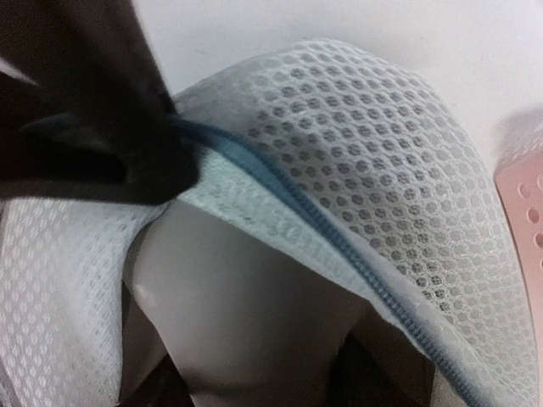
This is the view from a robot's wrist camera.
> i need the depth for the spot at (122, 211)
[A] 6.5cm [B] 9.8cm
[A] 6.5cm
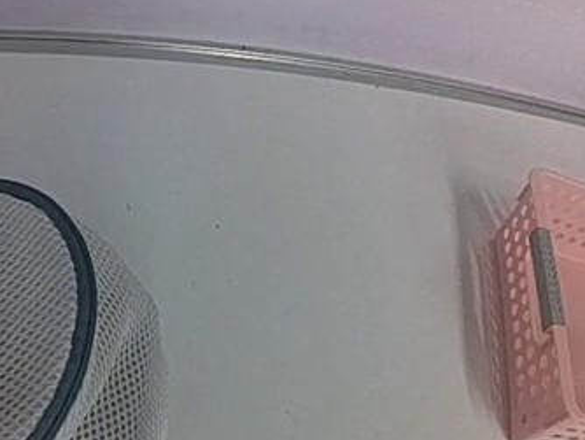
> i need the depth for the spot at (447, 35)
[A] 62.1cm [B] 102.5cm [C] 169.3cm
[A] 62.1cm
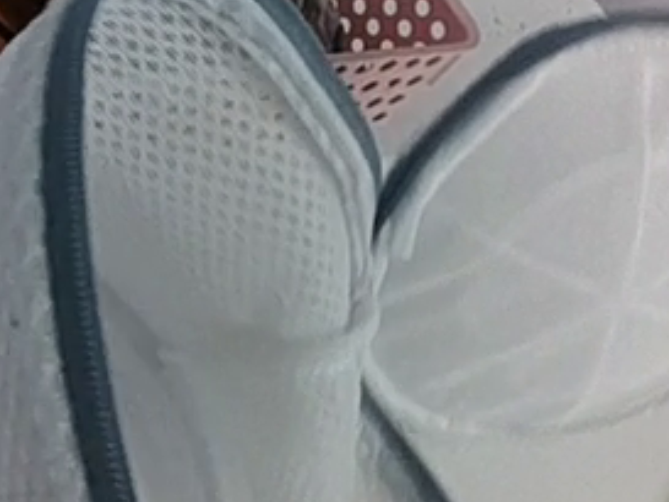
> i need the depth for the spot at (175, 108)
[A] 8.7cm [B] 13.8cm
[B] 13.8cm
